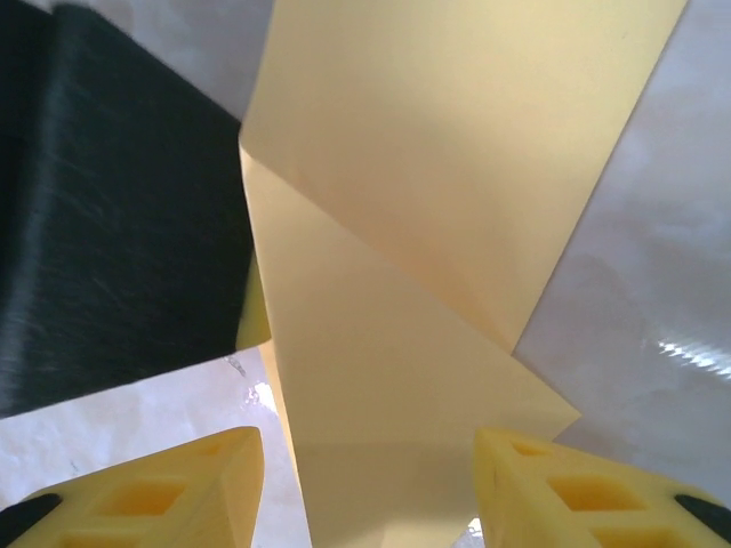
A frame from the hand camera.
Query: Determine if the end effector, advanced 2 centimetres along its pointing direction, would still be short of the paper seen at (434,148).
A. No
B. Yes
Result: B
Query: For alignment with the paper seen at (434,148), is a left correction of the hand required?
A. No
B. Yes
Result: A
